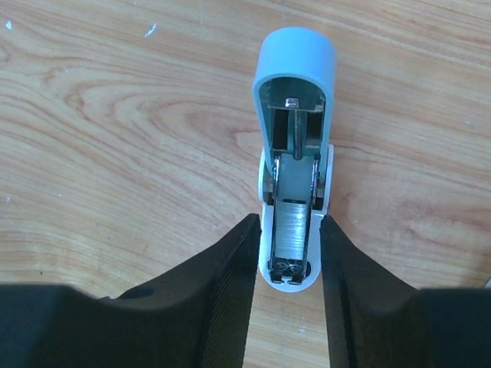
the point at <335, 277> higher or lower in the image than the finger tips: lower
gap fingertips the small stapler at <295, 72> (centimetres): 7.0
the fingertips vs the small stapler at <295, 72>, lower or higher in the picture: lower
